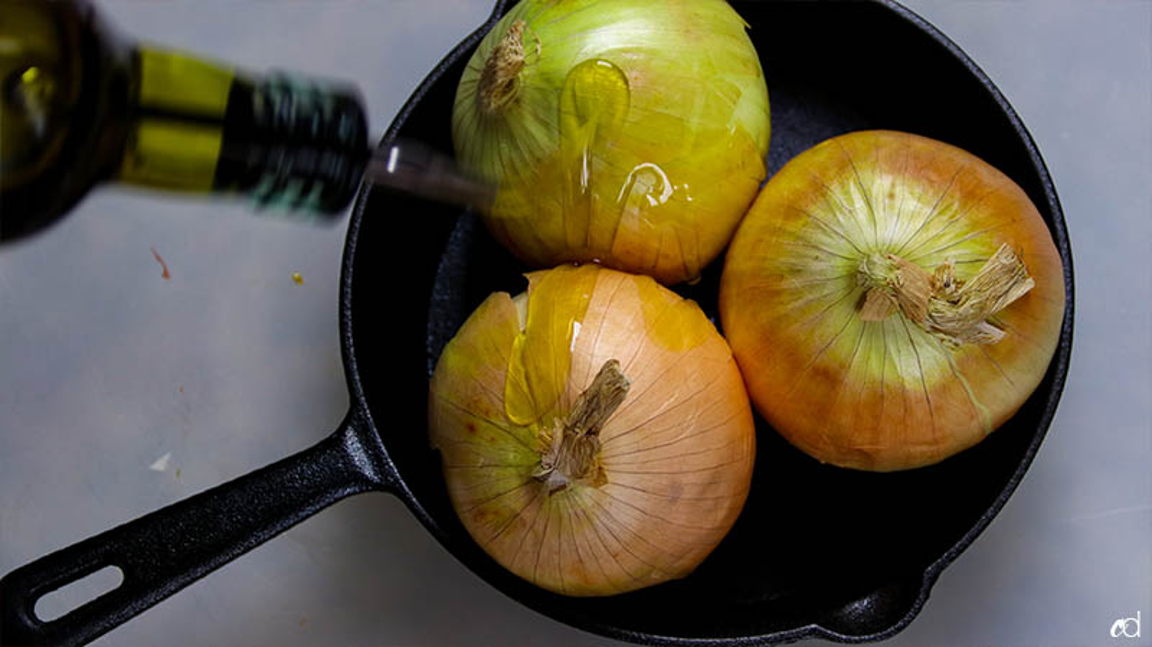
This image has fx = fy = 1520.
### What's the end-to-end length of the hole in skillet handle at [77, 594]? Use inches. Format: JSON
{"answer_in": 1.3}

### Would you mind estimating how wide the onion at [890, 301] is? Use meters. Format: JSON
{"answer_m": 0.088}

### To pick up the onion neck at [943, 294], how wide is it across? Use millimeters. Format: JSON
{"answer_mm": 19}

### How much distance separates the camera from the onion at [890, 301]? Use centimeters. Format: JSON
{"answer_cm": 38.1}

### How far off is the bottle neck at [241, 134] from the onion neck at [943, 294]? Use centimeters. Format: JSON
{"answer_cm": 17.3}

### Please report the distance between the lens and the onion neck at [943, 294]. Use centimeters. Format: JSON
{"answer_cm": 37.5}

